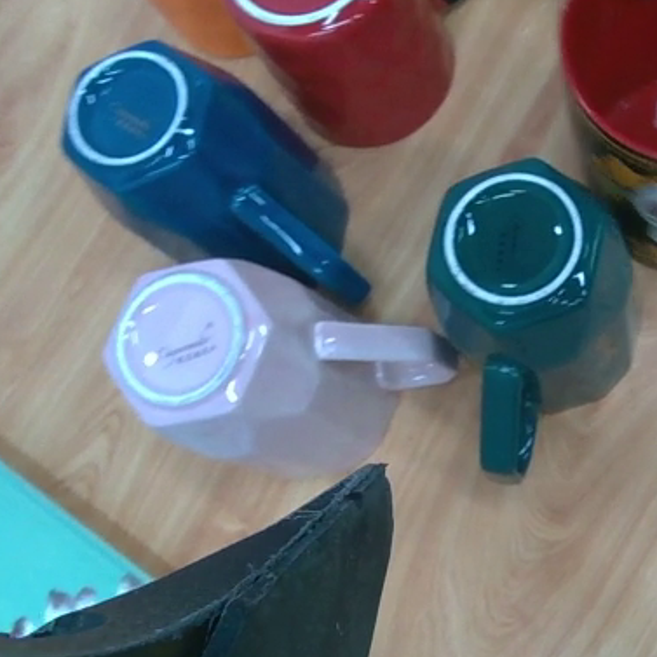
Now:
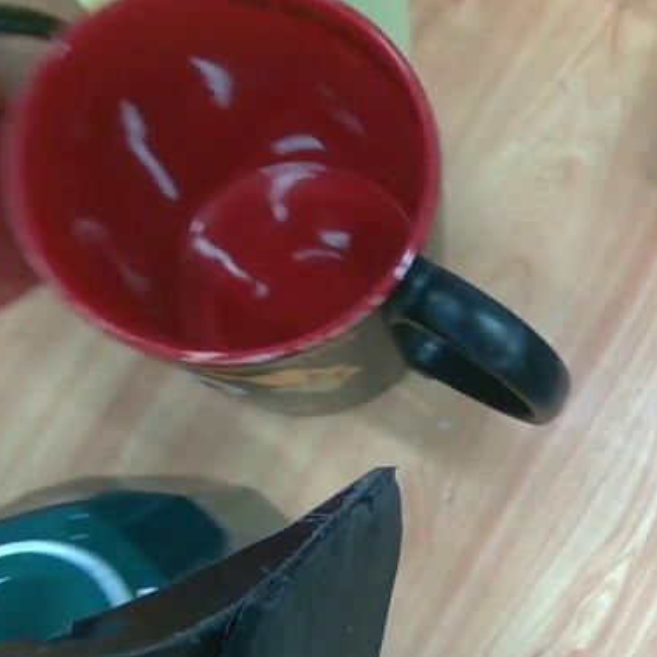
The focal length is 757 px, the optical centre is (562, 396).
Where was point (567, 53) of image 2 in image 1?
out of view
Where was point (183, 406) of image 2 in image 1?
hidden
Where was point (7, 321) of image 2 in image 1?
[411, 144]
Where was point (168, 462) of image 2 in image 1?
hidden
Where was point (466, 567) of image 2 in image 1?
out of view
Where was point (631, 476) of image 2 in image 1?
out of view
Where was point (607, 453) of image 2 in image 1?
out of view
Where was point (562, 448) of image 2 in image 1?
out of view
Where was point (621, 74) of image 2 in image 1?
out of view
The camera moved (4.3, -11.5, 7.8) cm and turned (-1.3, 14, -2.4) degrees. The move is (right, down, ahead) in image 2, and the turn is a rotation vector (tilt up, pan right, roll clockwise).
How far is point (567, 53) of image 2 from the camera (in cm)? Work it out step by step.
Same point in image 1: out of view, so can't triangulate
Estimated depth ≈ 32.4 cm
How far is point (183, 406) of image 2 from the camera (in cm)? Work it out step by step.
Same point in image 1: hidden, so can't triangulate
Estimated depth ≈ 28.0 cm
